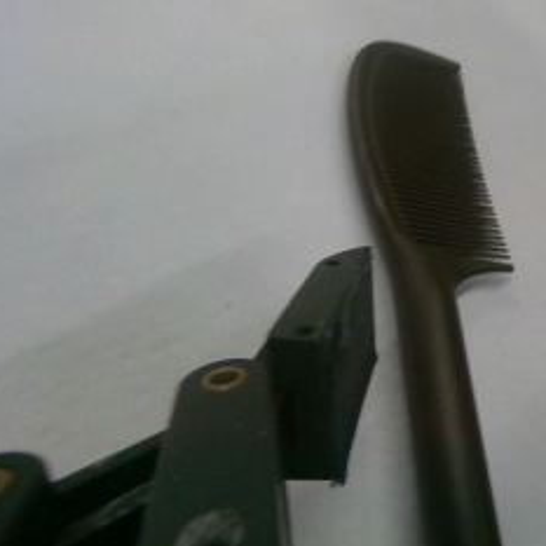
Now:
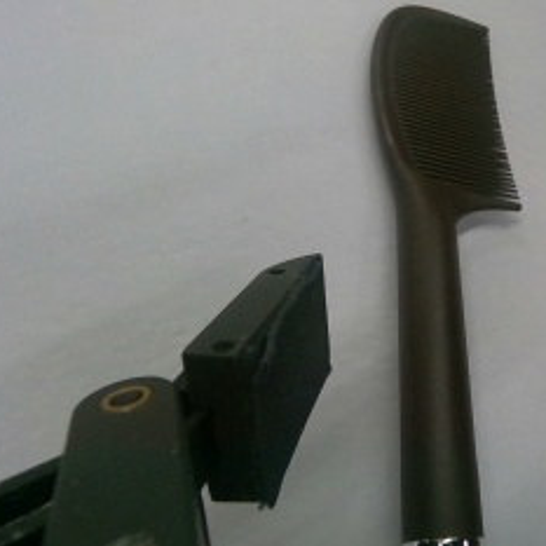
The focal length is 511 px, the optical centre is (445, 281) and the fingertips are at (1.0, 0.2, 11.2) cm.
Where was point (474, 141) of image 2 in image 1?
[460, 197]
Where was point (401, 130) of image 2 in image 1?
[389, 189]
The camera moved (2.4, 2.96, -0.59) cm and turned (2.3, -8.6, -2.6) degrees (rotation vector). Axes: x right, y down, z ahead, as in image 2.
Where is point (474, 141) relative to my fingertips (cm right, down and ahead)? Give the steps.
Match in image 1: (460, 197)
Lens distortion: small
With the camera's turn undone = (460, 197) rotated by (-2.3, 8.6, 2.6) degrees = (541, 219)
Disparity in y = 219 − 141 = 78 px
Pixels from centre = 219 − 281 = -62 px
Depth = (focal length × move down − pixels from centre × move ahead) / disparity = (511 × 2.96 − (-62) × (-0.59)) / 78 = (1512.56 − 36.58) / 78 = 1475.98 / 78 = 18.9 cm
Right of the camera = (x − centre x) × depth / focal length = (474 − 445) × 18.9 / 511 = 1.1 cm
Down from the camera = (y − centre y) × depth / focal length = (141 − 281) × 18.9 / 511 = -5.2 cm
From the fingertips = (right, down, depth) − fingertips = (1.1, -5.2, 18.9) − (1.0, 0.2, 11.2) = (0.1, -5.4, 7.7) cm
Between the fingers? no
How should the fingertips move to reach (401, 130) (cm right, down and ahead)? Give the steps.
Match in image 1: (389, 189)
Lens distortion: small
With the camera's turn undone = (389, 189) rotated by (-2.3, 8.6, 2.6) degrees = (470, 210)
Disparity in y = 210 − 130 = 80 px
Pixels from centre = 210 − 281 = -71 px
Depth = (focal length × move down − pixels from centre × move ahead) / disparity = (511 × 2.96 − (-71) × (-0.59)) / 80 = (1512.56 − 41.89) / 80 = 1470.67 / 80 = 18.4 cm
Right of the camera = (x − centre x) × depth / focal length = (401 − 445) × 18.4 / 511 = -1.6 cm
Down from the camera = (y − centre y) × depth / focal length = (130 − 281) × 18.4 / 511 = -5.4 cm
From the fingertips = (right, down, depth) − fingertips = (-1.6, -5.4, 18.4) − (1.0, 0.2, 11.2) = (-2.6, -5.6, 7.2) cm
Between the fingers? no
